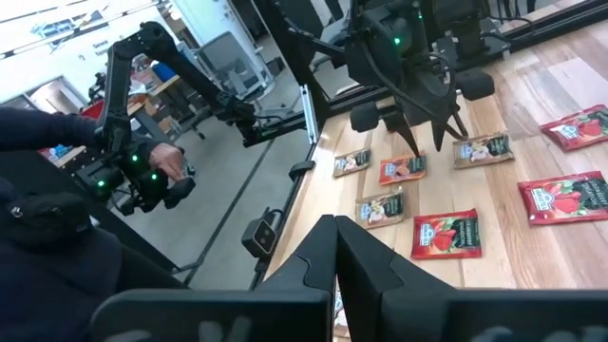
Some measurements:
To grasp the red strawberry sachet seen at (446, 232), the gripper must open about 7.0 cm.
